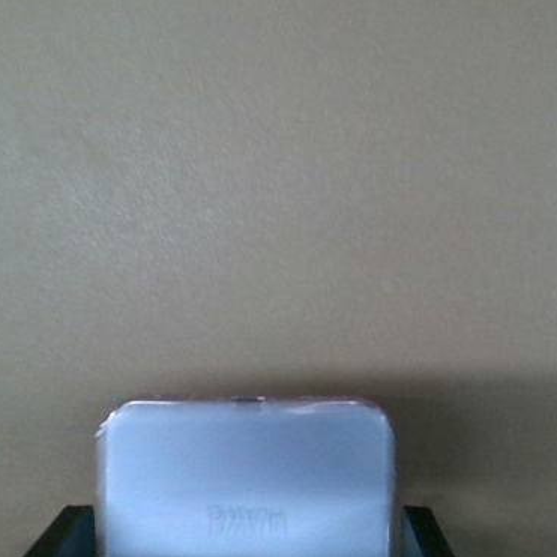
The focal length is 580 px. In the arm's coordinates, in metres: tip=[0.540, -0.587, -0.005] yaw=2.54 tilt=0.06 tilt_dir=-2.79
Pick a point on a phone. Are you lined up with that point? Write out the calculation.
Phone: at (246, 508)
Where the gripper would land: (247, 525)
Error right in the image ≈ 0.001 m
Error up in the image ≈ 0.019 m
Image right, in the arm's axes = (cos(yaw), sin(yaw)) = (cos(2.54), sin(2.54)) = (-0.824, 0.566)
Image up, in the arm's axes = (-sin(yaw), cos(yaw)) = (-0.566, -0.824)
Move = error right × image right + error up × image up = 0.001 × (-0.824, 0.566) + 0.019 × (-0.566, -0.824) = (-0.012, -0.015) m
Target = tip + move = (0.540, -0.587) + (-0.012, -0.015) = (0.528, -0.602) m
Length of the move = √((-0.012)² + (-0.015)²) = 0.019 m
Lined up (within 0.02 m)? 0.019 < 0.02, so yes
